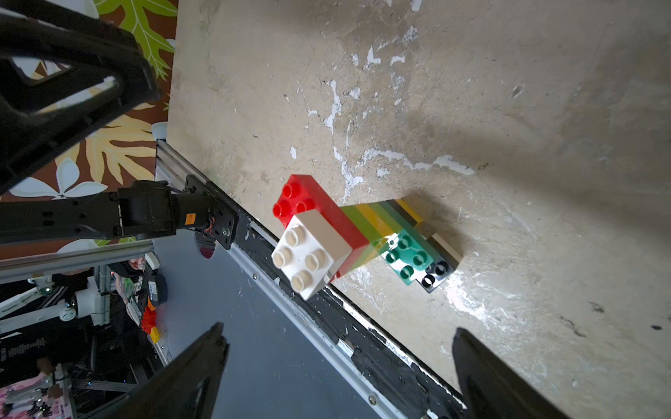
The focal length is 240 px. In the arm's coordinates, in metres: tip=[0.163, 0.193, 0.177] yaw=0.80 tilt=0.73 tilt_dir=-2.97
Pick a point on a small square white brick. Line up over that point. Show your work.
Small square white brick: pixel (311, 254)
Going straight down, the gripper lands at: (419, 271)
Offset right in the picture ≈ -0.024 m
Offset up in the picture ≈ 0.029 m
Picture right, in the arm's axes = (cos(yaw), sin(yaw)) = (cos(0.80), sin(0.80)) = (0.697, 0.717)
Picture up, in the arm's axes = (-sin(yaw), cos(yaw)) = (-0.717, 0.697)
Move = offset right × picture right + offset up × picture up = -0.024 × (0.697, 0.717) + 0.029 × (-0.717, 0.697) = (-0.038, 0.003) m
Target = tip + move = (0.163, 0.193) + (-0.038, 0.003) = (0.125, 0.196) m
Distance to move = √((-0.038)² + 0.003²) = 0.038 m
Lined up already (within 0.02 m)? 0.038 ≥ 0.02, so no
